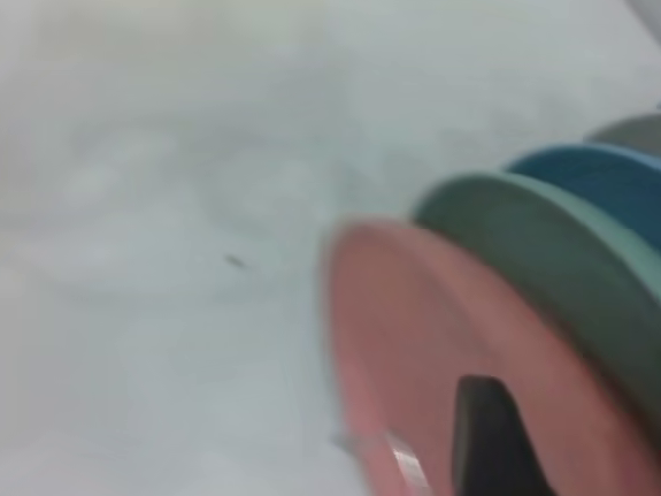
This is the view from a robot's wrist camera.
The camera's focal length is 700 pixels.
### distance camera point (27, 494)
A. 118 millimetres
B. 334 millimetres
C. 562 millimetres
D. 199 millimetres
B

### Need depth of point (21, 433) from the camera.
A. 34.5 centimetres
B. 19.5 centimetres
A

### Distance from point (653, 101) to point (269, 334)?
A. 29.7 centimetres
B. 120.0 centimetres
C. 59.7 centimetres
A

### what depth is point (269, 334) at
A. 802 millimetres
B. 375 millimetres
B

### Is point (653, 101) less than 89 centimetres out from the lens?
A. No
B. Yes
B

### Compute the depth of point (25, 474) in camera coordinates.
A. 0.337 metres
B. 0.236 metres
A

